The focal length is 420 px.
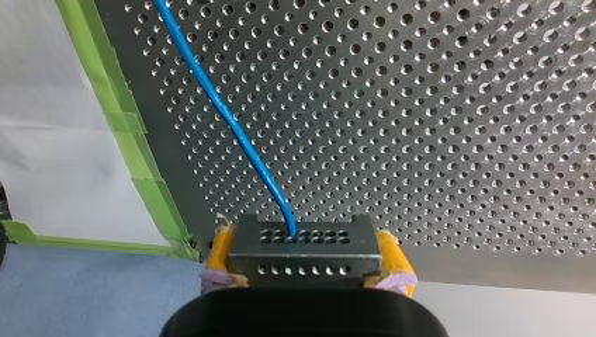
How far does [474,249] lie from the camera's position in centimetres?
46.0

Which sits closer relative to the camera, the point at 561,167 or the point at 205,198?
the point at 561,167

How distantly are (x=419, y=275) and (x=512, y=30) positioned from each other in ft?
0.986

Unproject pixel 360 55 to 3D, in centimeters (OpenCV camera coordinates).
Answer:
(4.9, -10.2, 34.4)

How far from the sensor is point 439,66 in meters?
0.337

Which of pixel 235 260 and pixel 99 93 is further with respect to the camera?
pixel 99 93

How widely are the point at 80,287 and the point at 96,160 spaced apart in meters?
0.354

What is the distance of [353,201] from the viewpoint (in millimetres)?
452

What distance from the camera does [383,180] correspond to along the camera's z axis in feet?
1.398

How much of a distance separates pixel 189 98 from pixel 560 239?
1.289 feet

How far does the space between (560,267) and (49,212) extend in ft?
2.144

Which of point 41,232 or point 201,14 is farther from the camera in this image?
point 41,232

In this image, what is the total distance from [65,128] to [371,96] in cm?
34.9

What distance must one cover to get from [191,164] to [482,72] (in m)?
0.305

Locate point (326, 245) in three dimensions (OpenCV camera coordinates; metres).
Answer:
(0.008, 0.018, 0.117)

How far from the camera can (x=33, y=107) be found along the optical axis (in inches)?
18.72

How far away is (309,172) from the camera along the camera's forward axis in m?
0.439

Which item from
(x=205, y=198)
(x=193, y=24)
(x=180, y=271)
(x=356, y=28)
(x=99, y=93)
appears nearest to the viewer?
(x=356, y=28)

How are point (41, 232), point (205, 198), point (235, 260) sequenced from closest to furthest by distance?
point (235, 260) → point (205, 198) → point (41, 232)

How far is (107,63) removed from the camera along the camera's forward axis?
40.6 cm

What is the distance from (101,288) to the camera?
74.7 centimetres

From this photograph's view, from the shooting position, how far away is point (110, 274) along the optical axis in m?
0.739

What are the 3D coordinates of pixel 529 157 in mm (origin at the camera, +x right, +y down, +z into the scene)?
(201, -20, 372)
